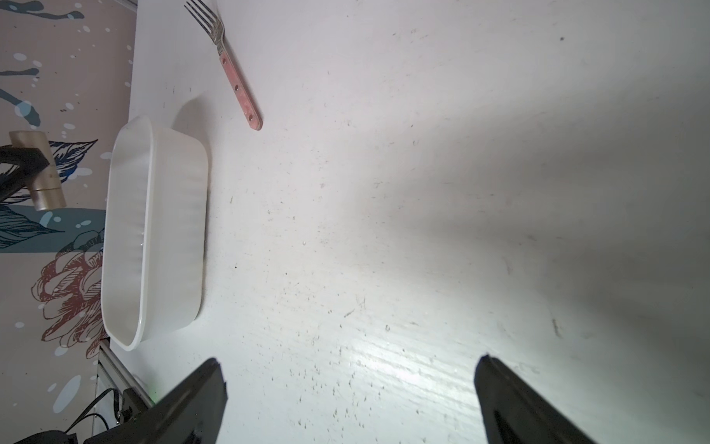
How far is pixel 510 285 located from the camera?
0.447 feet

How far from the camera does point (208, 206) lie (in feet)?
1.05

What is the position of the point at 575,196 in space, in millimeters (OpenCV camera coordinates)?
(102, -11, 124)

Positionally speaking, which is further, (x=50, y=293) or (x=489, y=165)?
(x=50, y=293)

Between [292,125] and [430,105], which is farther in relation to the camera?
[292,125]

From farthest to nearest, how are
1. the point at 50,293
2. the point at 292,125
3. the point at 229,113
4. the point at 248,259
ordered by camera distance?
the point at 50,293, the point at 229,113, the point at 248,259, the point at 292,125

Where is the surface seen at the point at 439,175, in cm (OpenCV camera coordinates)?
(5.1, -2.6, 16.0)

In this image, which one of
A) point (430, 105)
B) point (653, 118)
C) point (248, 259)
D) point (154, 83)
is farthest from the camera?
point (154, 83)

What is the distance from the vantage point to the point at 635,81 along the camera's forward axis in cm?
11.4

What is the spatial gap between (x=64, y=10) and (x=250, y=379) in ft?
2.51

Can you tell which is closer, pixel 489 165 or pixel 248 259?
pixel 489 165

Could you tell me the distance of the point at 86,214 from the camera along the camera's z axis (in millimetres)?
545

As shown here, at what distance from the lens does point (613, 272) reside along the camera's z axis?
0.12m

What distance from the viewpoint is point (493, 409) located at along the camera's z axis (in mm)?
84

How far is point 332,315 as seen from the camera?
0.657 ft

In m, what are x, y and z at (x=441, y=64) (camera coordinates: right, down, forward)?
(0.053, -0.091, 0.163)

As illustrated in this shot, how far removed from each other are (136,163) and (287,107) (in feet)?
0.91

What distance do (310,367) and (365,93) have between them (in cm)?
20.4

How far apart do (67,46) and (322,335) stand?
2.492 ft

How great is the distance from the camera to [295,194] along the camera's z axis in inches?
9.11

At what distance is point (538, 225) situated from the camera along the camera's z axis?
13.1 centimetres

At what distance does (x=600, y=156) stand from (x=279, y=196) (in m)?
0.22

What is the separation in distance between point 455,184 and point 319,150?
0.376 ft
